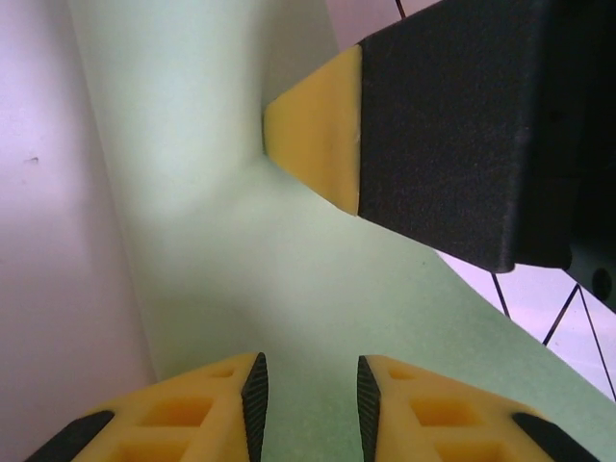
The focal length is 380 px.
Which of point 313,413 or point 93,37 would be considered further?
point 313,413

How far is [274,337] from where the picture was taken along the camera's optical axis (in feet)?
0.35

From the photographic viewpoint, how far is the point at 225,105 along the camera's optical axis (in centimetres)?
10.6

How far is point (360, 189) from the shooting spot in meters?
0.08

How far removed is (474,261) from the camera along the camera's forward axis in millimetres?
80

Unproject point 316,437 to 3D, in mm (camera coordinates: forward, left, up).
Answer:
(110, -3, -59)

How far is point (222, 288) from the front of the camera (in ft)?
0.32

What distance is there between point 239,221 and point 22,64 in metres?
0.06

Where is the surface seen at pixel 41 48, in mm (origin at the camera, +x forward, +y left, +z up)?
(81, 56, 39)

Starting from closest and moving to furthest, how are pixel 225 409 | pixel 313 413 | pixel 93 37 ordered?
pixel 225 409 → pixel 93 37 → pixel 313 413

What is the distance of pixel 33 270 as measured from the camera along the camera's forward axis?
0.07 metres

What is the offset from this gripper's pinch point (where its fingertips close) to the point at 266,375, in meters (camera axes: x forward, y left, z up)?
(0.001, 0.011, -0.002)

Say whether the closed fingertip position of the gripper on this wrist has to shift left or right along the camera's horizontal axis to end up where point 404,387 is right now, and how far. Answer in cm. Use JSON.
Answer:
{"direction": "right", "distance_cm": 1.7}

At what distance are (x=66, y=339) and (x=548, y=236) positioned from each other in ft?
0.34

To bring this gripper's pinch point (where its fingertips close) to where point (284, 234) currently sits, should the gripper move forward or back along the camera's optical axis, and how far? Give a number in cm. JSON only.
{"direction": "forward", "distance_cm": 1.9}

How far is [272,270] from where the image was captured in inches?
4.26

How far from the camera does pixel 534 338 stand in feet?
0.66

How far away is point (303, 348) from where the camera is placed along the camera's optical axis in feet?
0.36

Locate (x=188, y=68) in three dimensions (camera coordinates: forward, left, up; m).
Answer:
(0.101, 0.031, 0.044)

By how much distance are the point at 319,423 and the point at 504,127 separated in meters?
0.09

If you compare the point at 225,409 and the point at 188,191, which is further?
the point at 188,191

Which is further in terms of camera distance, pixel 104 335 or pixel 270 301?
pixel 270 301

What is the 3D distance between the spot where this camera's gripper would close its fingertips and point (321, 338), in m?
0.02

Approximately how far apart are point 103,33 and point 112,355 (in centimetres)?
7.4

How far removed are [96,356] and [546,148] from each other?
102 millimetres

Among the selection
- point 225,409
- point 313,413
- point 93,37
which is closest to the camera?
point 225,409

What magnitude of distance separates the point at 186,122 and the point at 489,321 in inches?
6.06
